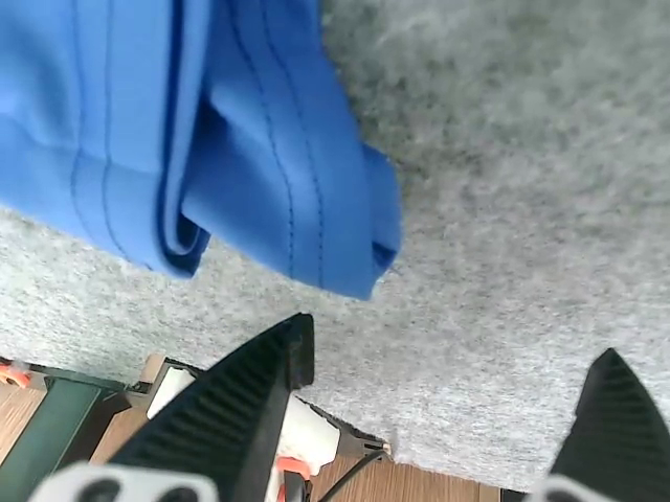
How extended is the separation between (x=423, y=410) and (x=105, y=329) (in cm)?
15.9

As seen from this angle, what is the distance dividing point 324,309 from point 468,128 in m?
0.09

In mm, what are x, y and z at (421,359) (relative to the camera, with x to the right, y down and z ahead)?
(30, 42, 185)

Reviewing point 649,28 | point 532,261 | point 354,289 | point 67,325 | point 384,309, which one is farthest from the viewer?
point 67,325

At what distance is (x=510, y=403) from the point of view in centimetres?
19.5

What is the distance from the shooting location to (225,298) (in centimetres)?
18.3

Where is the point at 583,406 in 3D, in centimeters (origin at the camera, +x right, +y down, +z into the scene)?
(4.7, 3.1, 9.4)

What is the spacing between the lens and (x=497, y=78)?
0.313 feet

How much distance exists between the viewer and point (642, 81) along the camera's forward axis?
89 millimetres

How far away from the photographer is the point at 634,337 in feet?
0.48

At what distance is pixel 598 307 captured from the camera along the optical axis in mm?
139

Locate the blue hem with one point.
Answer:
(262,158)

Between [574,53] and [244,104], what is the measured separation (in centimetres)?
6.3

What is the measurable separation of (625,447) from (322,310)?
108mm

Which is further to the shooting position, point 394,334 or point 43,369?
point 43,369

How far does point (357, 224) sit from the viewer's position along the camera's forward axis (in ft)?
0.33

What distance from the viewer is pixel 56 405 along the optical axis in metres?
0.29

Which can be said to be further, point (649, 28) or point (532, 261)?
point (532, 261)
